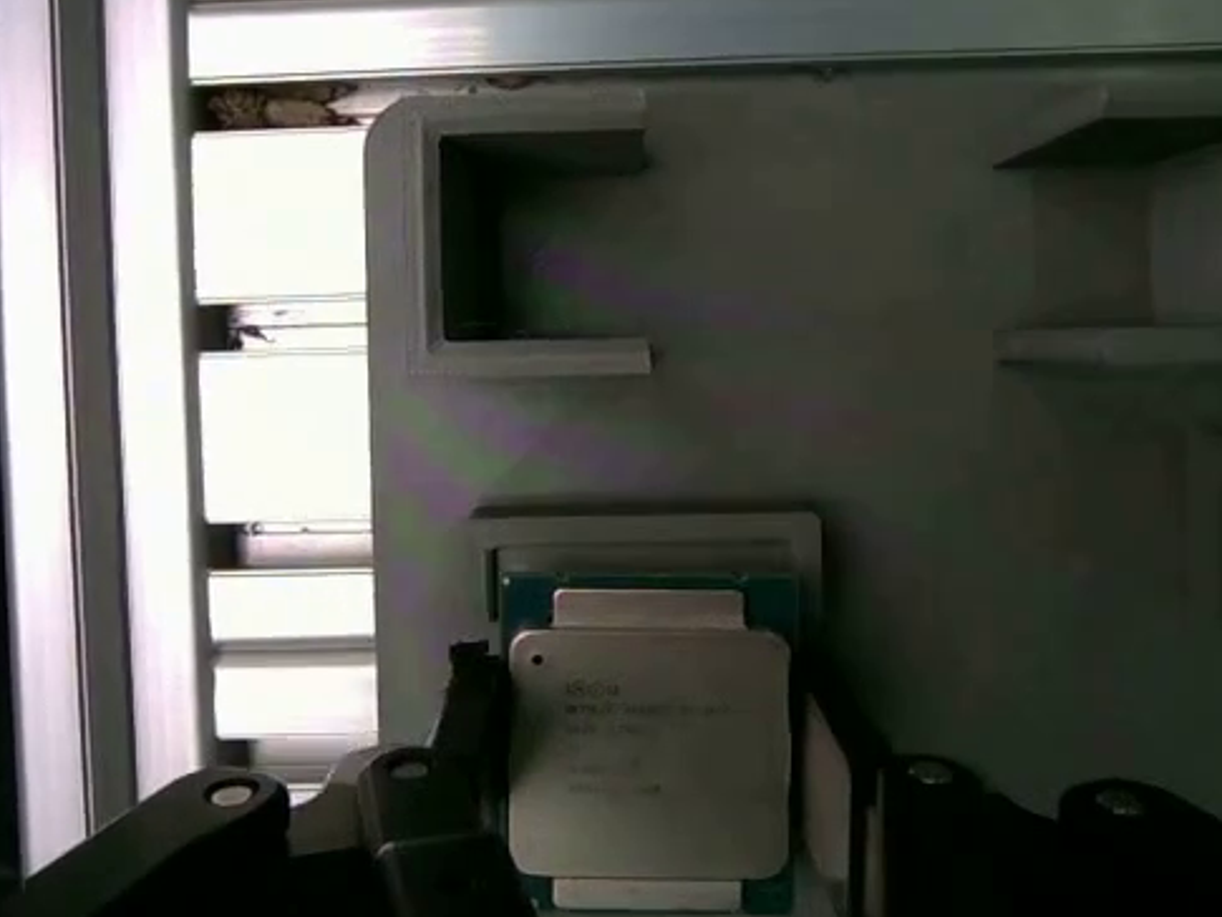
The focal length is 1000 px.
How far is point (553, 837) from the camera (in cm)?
14.9
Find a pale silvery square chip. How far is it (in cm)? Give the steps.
Position in the image: (648, 734)
Edges: (650, 631), (650, 877)
Size in pixels = 877 - 631 = 246 px
Actual size ≈ 3.8 cm
Distance = focal length * actual size / size in pixels = 1000 * 3.8 / 246 = 15.4 cm
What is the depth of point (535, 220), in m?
0.174
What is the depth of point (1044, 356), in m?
0.155
